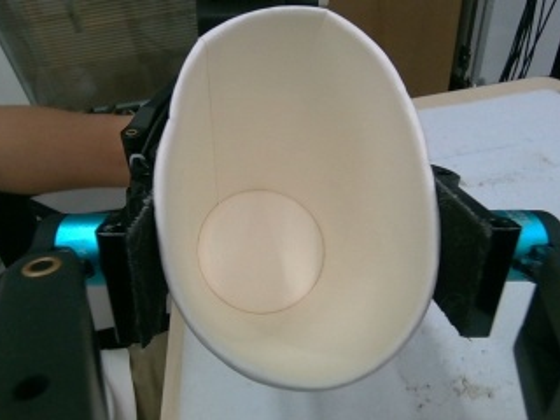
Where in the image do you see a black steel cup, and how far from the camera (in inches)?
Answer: I can't answer that: there isn't a black steel cup in the photo.
